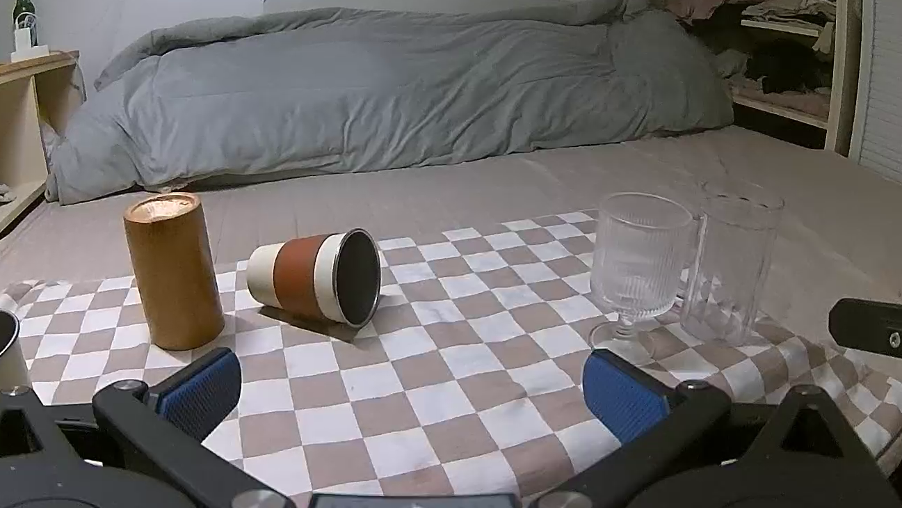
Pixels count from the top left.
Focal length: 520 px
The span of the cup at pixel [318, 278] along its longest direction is 12.0cm.
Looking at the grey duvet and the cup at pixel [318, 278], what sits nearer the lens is the cup.
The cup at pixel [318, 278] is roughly 7.0cm across.
